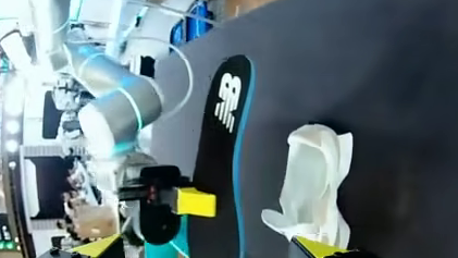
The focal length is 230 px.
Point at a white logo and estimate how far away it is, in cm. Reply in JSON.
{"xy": [230, 86], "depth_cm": 19.3}
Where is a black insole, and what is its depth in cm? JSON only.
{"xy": [215, 244], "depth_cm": 20.8}
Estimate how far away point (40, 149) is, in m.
5.073
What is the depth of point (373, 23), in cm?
28.3
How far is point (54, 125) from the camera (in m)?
4.495
